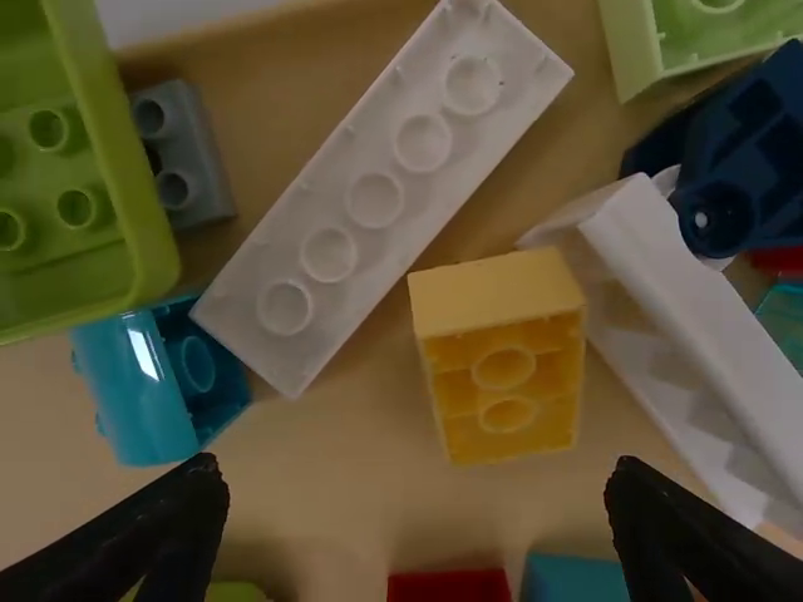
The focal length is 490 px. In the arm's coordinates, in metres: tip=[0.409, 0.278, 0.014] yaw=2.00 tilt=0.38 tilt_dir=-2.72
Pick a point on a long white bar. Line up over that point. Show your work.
Long white bar: pixel (384, 195)
Where the gripper would land: (414, 426)
Gap right in the picture ~ -0.006 m
Gap up in the picture ~ 0.058 m
Picture right, in the arm's axes = (cos(yaw), sin(yaw)) = (cos(2.00), sin(2.00)) = (-0.416, 0.909)
Picture up, in the arm's axes = (-sin(yaw), cos(yaw)) = (-0.909, -0.416)
Move = gap right * picture right + gap up * picture up = -0.006 * (-0.416, 0.909) + 0.058 * (-0.909, -0.416) = (-0.050, -0.030) m
Goal = tip + move = (0.409, 0.278) + (-0.050, -0.030) = (0.359, 0.248) m
Distance to move = sqrt((-0.050)**2 + (-0.030)**2) = 0.058 m
Lined up before the move (within 0.02 m)? 0.058 >= 0.02, so no
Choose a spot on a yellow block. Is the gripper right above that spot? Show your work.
Yellow block: pixel (505, 388)
Where the gripper would land: (414, 426)
Gap right in the picture ~ 0.020 m
Gap up in the picture ~ 0.016 m
Picture right, in the arm's axes = (cos(yaw), sin(yaw)) = (cos(2.00), sin(2.00)) = (-0.416, 0.909)
Picture up, in the arm's axes = (-sin(yaw), cos(yaw)) = (-0.909, -0.416)
Move = gap right * picture right + gap up * picture up = 0.020 * (-0.416, 0.909) + 0.016 * (-0.909, -0.416) = (-0.023, 0.012) m
Goal = tip + move = (0.409, 0.278) + (-0.023, 0.012) = (0.386, 0.290) m
Distance to move = sqrt((-0.023)**2 + 0.012**2) = 0.026 m
Lined up (within 0.02 m)? 0.026 >= 0.02, so no
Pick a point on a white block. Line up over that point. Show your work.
White block: pixel (690, 334)
Where the gripper would land: (414, 426)
Gap right in the picture ~ 0.048 m
Gap up in the picture ~ 0.030 m
Picture right, in the arm's axes = (cos(yaw), sin(yaw)) = (cos(2.00), sin(2.00)) = (-0.416, 0.909)
Picture up, in the arm's axes = (-sin(yaw), cos(yaw)) = (-0.909, -0.416)
Move = gap right * picture right + gap up * picture up = 0.048 * (-0.416, 0.909) + 0.030 * (-0.909, -0.416) = (-0.047, 0.031) m
Goal = tip + move = (0.409, 0.278) + (-0.047, 0.031) = (0.362, 0.309) m
Distance to move = sqrt((-0.047)**2 + 0.031**2) = 0.056 m
Lined up before the move (within 0.02 m)? 0.056 >= 0.02, so no
